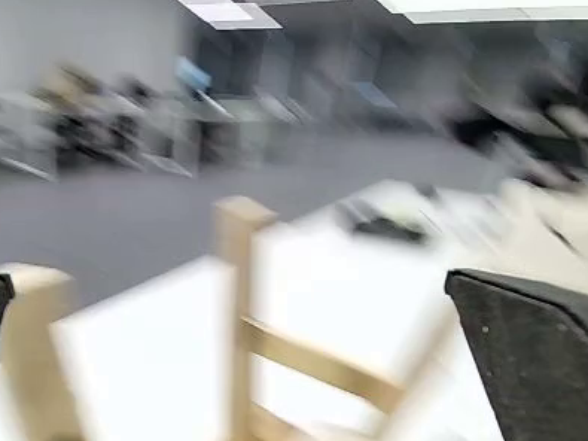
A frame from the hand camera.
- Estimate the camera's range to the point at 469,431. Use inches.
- 18.1 inches, roughly.
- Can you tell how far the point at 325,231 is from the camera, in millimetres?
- The depth is 1010 millimetres.
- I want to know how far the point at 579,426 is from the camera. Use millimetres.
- I'd estimate 72 millimetres.
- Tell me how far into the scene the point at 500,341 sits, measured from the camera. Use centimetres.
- Estimated at 8.9 centimetres.
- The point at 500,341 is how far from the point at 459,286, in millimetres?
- Best guess: 16 millimetres.
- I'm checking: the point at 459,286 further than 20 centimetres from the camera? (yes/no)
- no
